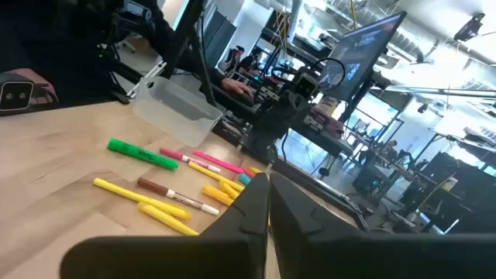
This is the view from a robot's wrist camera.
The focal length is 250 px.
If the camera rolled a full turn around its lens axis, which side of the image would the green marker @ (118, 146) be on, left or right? left
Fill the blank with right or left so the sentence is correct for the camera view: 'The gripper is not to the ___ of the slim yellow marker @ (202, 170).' left
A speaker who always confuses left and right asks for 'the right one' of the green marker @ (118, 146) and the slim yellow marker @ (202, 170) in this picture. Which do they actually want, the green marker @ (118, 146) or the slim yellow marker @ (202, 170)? the green marker
